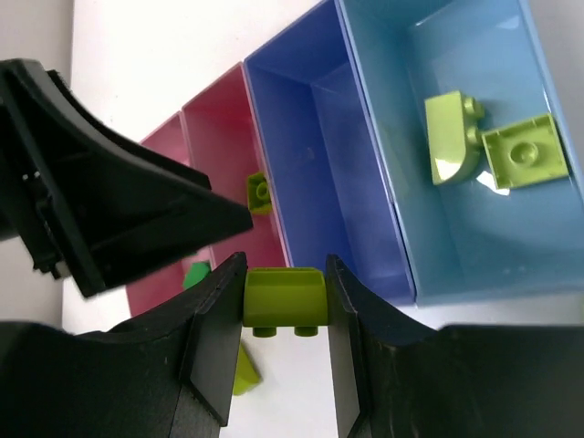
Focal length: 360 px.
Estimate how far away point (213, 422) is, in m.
0.091
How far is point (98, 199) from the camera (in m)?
0.158
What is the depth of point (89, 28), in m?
0.529
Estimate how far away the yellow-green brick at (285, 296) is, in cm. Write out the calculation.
Physical span ≈ 2.3 cm
Edge pixels: (285, 267), (285, 326)
Span in pixels = 326 - 267 = 59 px
Depth = focal length · physical span / span in pixels = 360 · 2.3 / 59 = 14.0 cm
